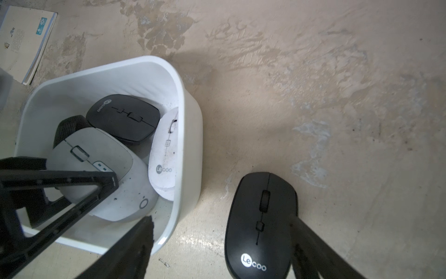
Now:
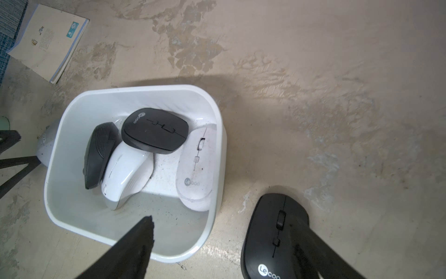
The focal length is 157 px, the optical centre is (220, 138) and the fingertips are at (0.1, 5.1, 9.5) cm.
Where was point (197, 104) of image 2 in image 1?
[165, 83]
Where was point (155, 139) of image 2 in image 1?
[121, 129]
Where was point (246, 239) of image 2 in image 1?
[228, 226]
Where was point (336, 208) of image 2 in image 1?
[328, 182]
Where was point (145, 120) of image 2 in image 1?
[110, 107]
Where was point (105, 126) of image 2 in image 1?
[71, 119]
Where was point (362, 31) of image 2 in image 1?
out of view
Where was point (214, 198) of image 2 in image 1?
[180, 181]
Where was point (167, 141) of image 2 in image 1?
[134, 130]
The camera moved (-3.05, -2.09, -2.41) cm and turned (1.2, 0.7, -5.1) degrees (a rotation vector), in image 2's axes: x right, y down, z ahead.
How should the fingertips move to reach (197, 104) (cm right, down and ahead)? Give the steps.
In image 1: (165, 83)
Lens distortion: small
Without the rotation = (165, 83) rotated by (-1.2, -0.7, 5.1) degrees = (168, 82)
Shift in x = 168 - 197 = -29 px
Pixels from centre = 168 - 220 = -52 px
Depth = (focal length · move right - pixels from centre · move ahead) / shift = (157 · (-3.05) - (-52) · (-2.41)) / (-29) = (-478.85 - 125.32) / (-29) = -604.17 / (-29) = 20.8 cm
Right of the camera ≈ -3.1 cm
Down from the camera ≈ -4.1 cm
From the fingertips = (right, down, depth) - fingertips = (-3.1, -4.1, 20.8) - (0.1, 5.1, 9.5) = (-3.2, -9.2, 11.3) cm
Would the fingertips close on that exact spot? no
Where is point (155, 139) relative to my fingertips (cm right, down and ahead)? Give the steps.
In image 1: (121, 129)
Lens distortion: small
Without the rotation = (121, 129) rotated by (-1.2, -0.7, 5.1) degrees = (120, 123)
Shift in x = 120 - 155 = -35 px
Pixels from centre = 120 - 220 = -100 px
Depth = (focal length · move right - pixels from centre · move ahead) / shift = (157 · (-3.05) - (-100) · (-2.41)) / (-35) = (-478.85 - 241) / (-35) = -719.85 / (-35) = 20.6 cm
Right of the camera = (x - centre x) · depth / focal length = (155 - 220) · 20.6 / 157 = -8.5 cm
Down from the camera = (y - centre y) · depth / focal length = (139 - 138) · 20.6 / 157 = 0.1 cm
From the fingertips = (right, down, depth) - fingertips = (-8.5, 0.1, 20.6) - (0.1, 5.1, 9.5) = (-8.6, -5.0, 11.1) cm
Would the fingertips close on that exact spot? no
